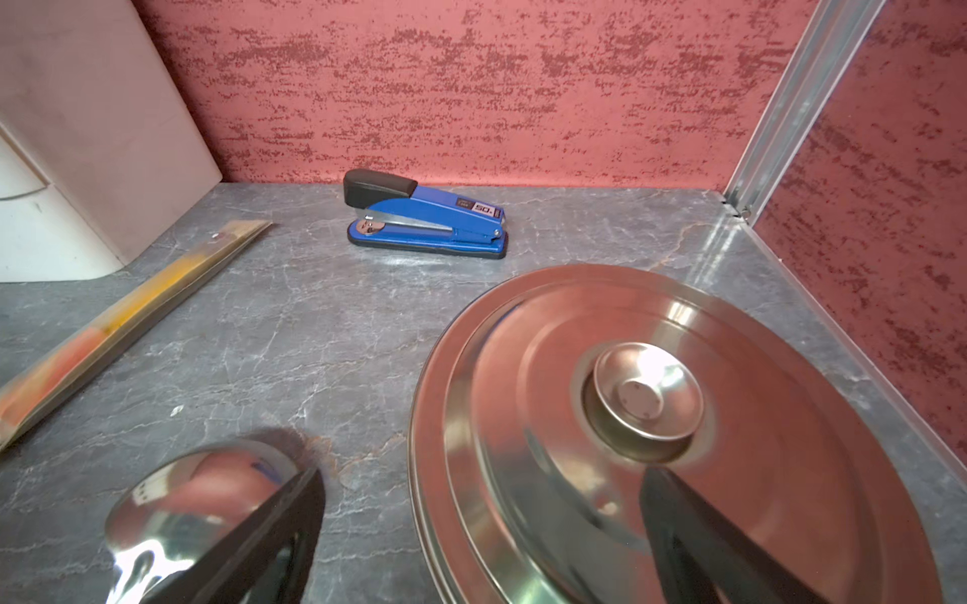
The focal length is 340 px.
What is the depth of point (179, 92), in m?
0.366
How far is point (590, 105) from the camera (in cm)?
37.8
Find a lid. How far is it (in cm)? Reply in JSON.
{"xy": [596, 374], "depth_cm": 18.7}
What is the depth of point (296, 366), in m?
0.233
